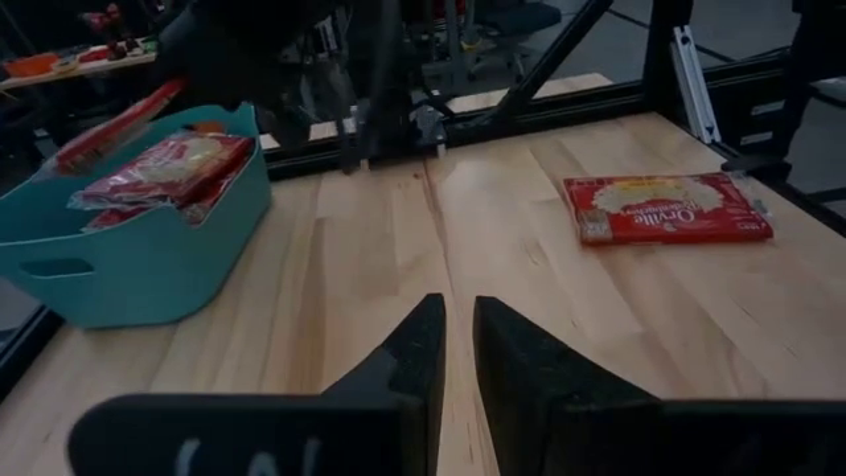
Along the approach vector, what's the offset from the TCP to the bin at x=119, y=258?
20.9 cm
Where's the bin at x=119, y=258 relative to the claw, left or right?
left
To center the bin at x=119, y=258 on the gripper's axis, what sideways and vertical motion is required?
left: 25.0 cm, down: 7.0 cm
